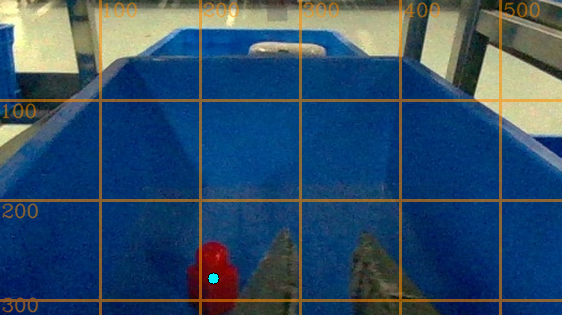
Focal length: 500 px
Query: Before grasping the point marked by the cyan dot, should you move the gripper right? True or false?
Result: false
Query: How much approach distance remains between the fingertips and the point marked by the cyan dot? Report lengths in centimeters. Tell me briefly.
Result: Around 20.6 cm forward.
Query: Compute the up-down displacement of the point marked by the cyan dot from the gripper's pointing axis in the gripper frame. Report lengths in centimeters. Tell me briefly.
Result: 23.0 cm down relative to the gripper axis.
